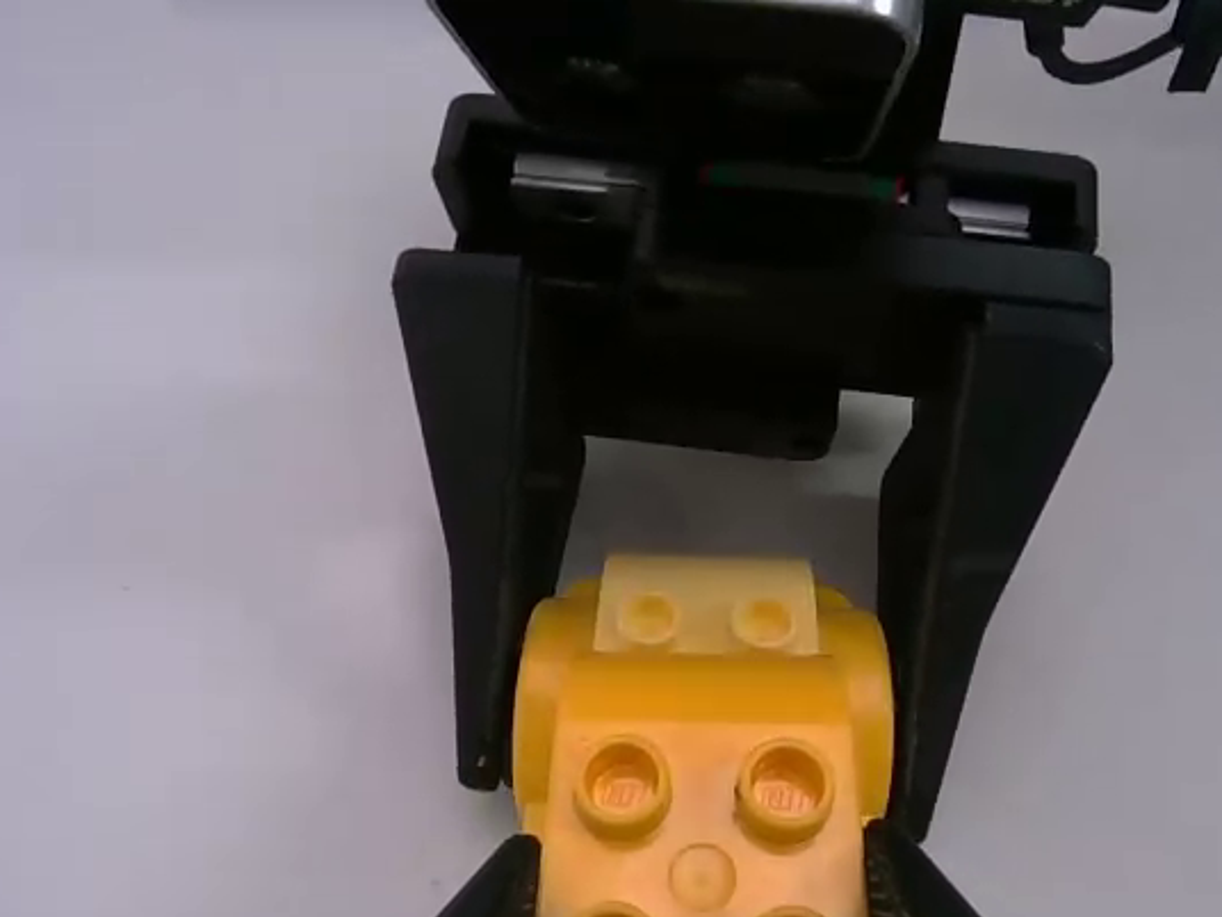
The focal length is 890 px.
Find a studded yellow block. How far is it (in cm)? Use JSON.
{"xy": [701, 788], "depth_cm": 9.0}
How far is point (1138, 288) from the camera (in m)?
0.246
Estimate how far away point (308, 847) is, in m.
0.144
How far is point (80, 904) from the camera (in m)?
0.138
